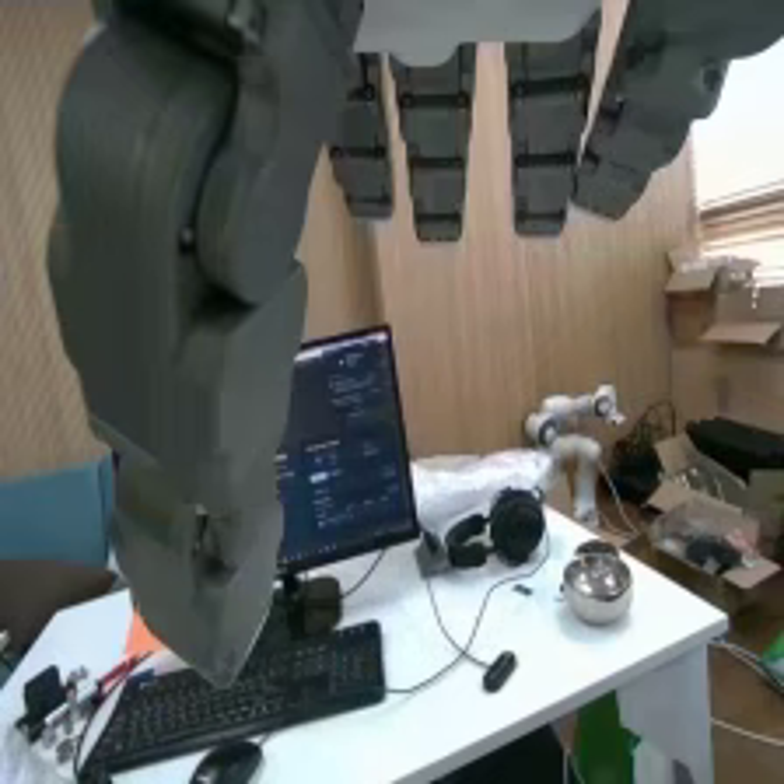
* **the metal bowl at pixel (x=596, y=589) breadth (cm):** 10
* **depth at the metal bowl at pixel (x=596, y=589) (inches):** 31
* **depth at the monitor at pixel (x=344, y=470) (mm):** 934
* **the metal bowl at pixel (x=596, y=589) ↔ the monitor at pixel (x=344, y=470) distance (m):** 0.47
